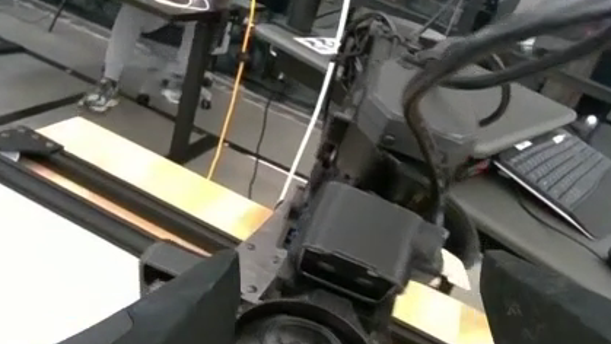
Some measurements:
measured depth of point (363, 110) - 23.6 cm.
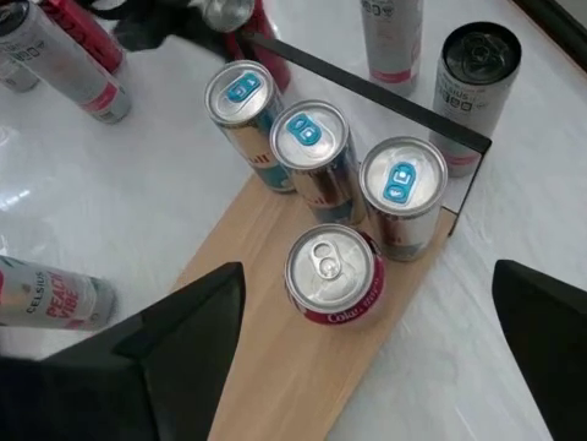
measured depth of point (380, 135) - 44.1 cm.
